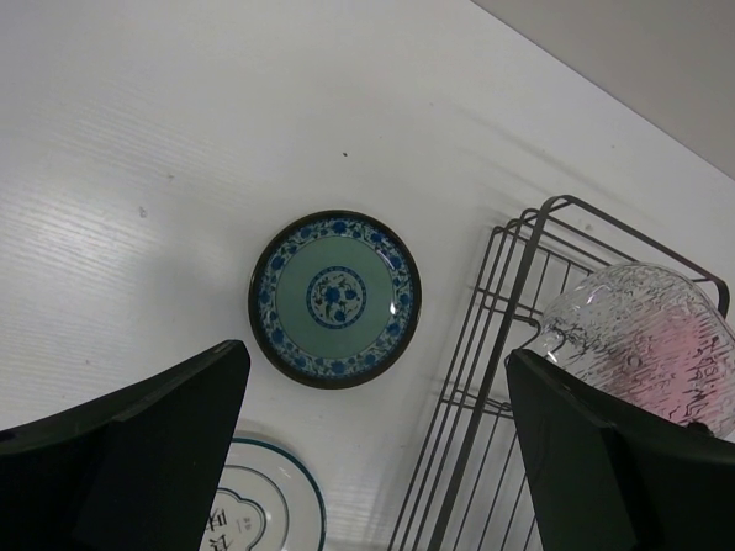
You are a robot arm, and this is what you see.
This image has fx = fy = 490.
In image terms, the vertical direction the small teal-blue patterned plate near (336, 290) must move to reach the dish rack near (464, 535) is down.
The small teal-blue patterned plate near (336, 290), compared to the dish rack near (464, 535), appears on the left side in the image.
